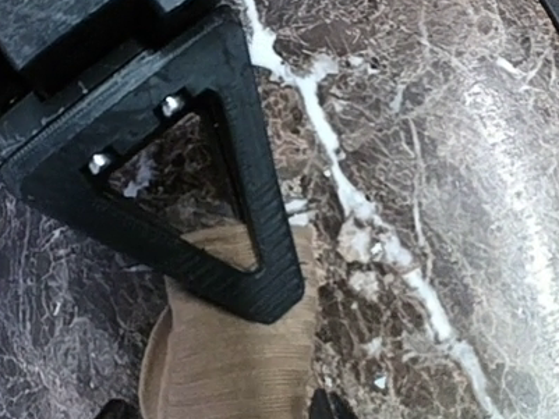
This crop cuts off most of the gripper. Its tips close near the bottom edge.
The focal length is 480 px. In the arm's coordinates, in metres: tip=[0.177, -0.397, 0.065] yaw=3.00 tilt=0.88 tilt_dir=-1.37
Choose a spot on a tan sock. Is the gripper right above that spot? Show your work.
Tan sock: at (226, 384)
Where the gripper would land: (260, 402)
Error right in the image ≈ -0.009 m
Error up in the image ≈ 0.005 m
Image right, in the arm's axes = (cos(yaw), sin(yaw)) = (cos(3.00), sin(3.00)) = (-0.990, 0.141)
Image up, in the arm's axes = (-sin(yaw), cos(yaw)) = (-0.141, -0.990)
Move = error right × image right + error up × image up = -0.009 × (-0.990, 0.141) + 0.005 × (-0.141, -0.990) = (0.008, -0.006) m
Goal = tip + move = (0.177, -0.397) + (0.008, -0.006) = (0.185, -0.403) m
Length of the move = √(0.008² + (-0.006)²) = 0.010 m
Lined up (within 0.02 m)? 0.010 < 0.02, so yes
